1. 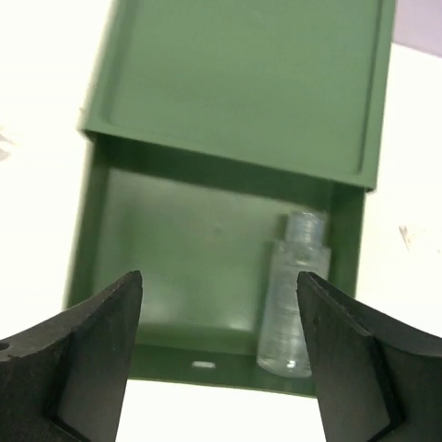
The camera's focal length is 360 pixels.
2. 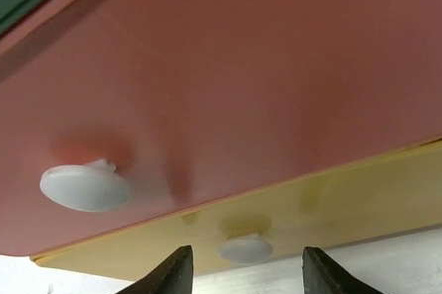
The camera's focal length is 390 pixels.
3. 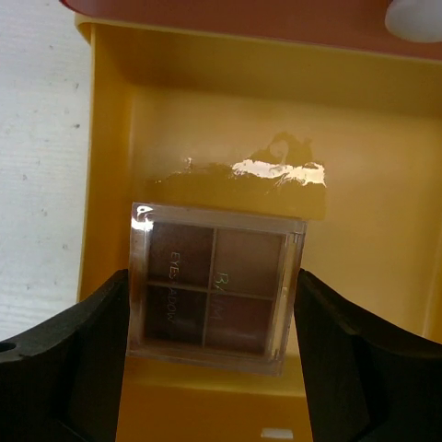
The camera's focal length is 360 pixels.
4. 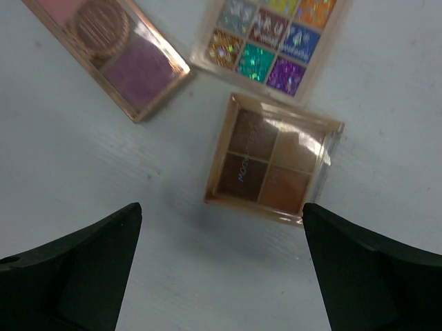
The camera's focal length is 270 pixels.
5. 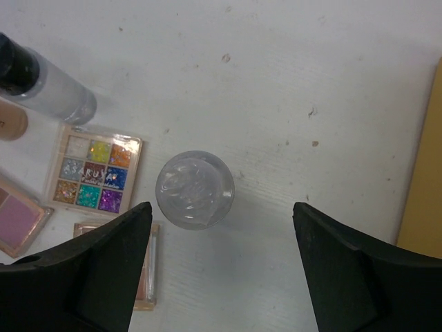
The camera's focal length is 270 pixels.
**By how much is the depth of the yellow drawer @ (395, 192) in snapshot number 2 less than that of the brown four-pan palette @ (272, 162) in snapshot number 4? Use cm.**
4 cm.

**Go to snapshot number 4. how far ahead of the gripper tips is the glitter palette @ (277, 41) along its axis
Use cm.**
~7 cm.

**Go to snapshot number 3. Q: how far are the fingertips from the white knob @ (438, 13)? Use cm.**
~11 cm.

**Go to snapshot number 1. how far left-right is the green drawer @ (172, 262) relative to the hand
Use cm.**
Left: 4 cm.

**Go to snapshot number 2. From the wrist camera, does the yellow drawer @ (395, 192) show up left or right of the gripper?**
Right.

